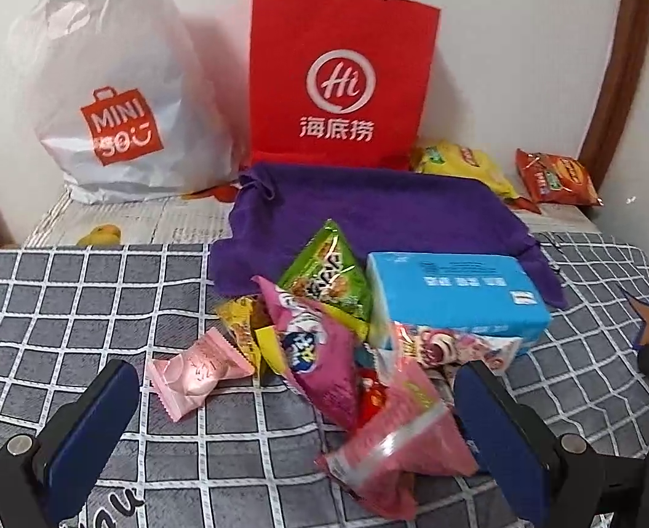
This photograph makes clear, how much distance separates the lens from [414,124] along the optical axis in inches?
18.71

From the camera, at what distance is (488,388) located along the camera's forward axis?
0.090 metres

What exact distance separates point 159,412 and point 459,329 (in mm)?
232

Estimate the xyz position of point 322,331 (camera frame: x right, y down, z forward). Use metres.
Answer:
(-0.001, 0.042, 0.231)

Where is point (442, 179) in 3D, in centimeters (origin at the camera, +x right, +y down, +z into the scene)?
(17.3, -12.1, 52.2)

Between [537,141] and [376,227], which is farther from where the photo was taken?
[537,141]

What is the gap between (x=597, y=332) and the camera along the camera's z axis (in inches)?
13.68

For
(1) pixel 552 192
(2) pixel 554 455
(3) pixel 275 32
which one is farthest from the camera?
(1) pixel 552 192

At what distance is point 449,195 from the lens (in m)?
0.521

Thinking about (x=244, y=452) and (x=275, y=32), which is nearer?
(x=244, y=452)

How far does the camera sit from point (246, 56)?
0.481m

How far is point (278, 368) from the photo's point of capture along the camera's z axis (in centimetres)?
23.7

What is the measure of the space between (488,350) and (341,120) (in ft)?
1.104

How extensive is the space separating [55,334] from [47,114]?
284 mm

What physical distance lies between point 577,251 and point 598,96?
39.6 cm

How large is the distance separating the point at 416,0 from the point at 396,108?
0.636 feet

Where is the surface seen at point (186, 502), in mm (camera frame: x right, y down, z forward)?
(-83, 150, 190)

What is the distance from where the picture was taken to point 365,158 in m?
0.504

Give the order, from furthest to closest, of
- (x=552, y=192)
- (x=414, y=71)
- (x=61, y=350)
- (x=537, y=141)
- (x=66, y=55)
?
1. (x=537, y=141)
2. (x=552, y=192)
3. (x=414, y=71)
4. (x=66, y=55)
5. (x=61, y=350)

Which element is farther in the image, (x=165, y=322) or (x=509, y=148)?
(x=509, y=148)

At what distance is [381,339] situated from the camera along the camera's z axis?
28.2 cm

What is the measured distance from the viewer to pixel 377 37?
1.295ft

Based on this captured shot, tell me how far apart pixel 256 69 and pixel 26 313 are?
0.376 meters
